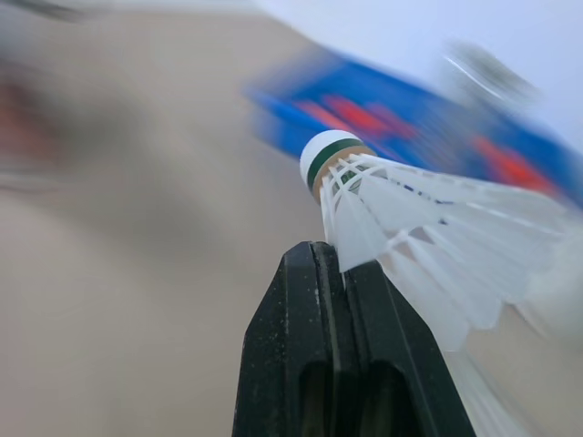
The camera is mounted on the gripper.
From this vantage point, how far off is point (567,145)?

441mm

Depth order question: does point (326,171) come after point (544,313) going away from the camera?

no

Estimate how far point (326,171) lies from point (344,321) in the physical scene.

57mm

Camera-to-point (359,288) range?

66mm

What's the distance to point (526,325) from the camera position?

302mm

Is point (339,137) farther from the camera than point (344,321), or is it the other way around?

point (339,137)

